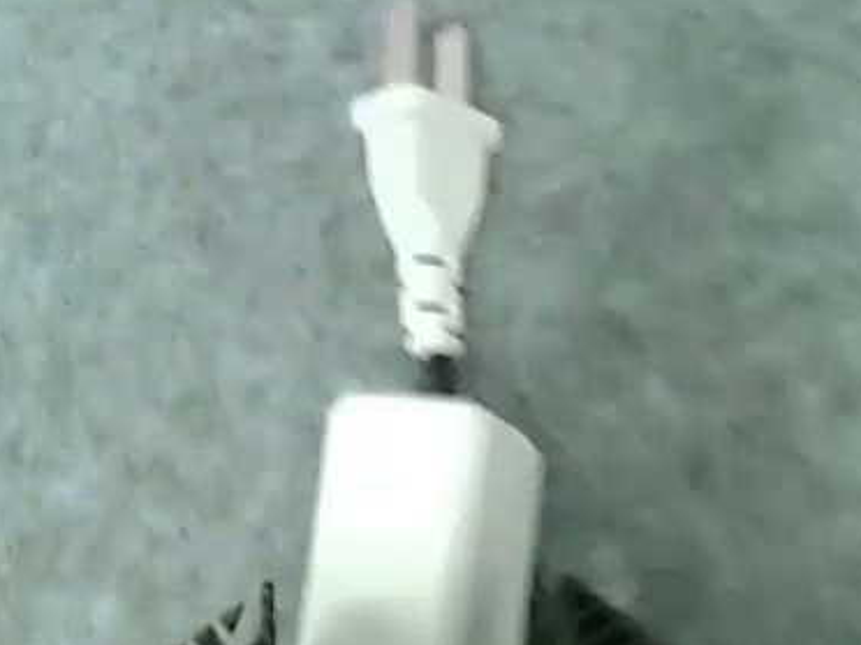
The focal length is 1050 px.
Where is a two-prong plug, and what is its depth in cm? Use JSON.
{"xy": [427, 142], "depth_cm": 16.9}
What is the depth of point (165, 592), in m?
0.17
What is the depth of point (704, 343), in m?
0.16
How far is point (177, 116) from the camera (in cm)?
18.9
